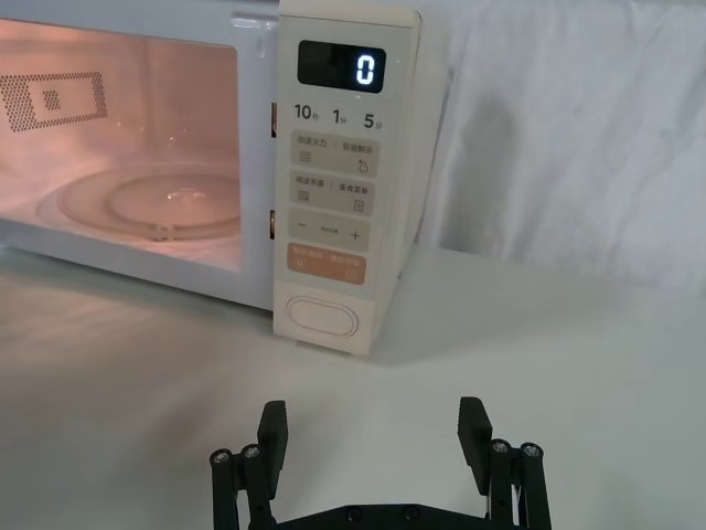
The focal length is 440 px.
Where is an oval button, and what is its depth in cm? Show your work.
Location: (317, 315)
Edge pixels: (285, 307), (357, 324)
Span in the image = sqrt((357 - 285)^2 + (324 - 307)^2) = 74 px
Actual span: about 5.8 cm
Depth = focal length * actual span / span in the image = 440 * 5.8 / 74 = 34.5 cm
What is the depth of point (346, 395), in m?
0.325
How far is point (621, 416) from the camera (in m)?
0.334
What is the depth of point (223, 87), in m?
0.600
